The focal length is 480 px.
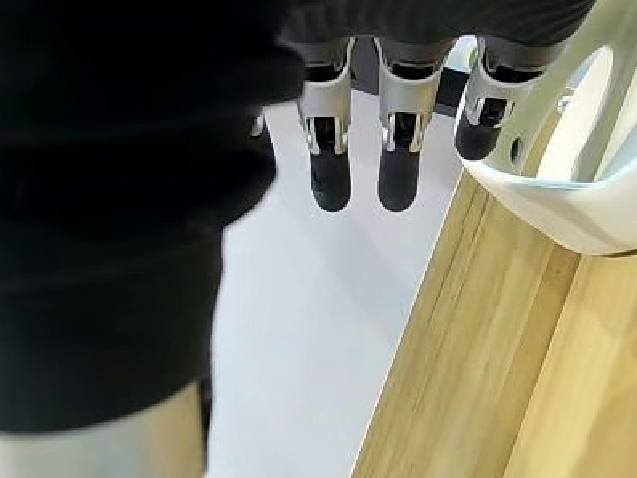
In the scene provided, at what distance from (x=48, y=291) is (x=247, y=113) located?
0.026 meters

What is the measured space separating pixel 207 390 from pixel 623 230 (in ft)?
0.313

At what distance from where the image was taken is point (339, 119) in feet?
0.444

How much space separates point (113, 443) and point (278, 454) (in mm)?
315

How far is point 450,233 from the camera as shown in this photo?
0.893 feet

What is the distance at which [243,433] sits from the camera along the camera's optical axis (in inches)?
14.01

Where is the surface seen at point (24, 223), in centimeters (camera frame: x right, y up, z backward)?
(-2.6, 0.1, -4.6)

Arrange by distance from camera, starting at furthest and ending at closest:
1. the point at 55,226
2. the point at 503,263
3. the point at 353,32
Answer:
the point at 503,263 > the point at 353,32 > the point at 55,226

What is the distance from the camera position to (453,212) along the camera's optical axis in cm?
27.2

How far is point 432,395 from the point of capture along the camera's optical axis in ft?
0.898

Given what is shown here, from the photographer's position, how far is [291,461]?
0.344 meters

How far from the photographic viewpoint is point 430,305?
10.85 inches

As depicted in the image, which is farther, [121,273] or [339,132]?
[339,132]

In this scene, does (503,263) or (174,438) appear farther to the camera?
(503,263)

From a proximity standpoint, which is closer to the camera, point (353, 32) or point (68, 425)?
point (68, 425)

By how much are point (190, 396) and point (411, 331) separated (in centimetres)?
23.1

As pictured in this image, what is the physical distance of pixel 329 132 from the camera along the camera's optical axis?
13.8 centimetres

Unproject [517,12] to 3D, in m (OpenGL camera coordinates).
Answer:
(0.032, 0.037, -0.073)

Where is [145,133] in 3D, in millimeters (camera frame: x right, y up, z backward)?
(-16, 10, -48)

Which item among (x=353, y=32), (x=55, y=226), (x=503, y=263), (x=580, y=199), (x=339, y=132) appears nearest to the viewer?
(x=55, y=226)

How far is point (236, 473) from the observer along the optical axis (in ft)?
1.168
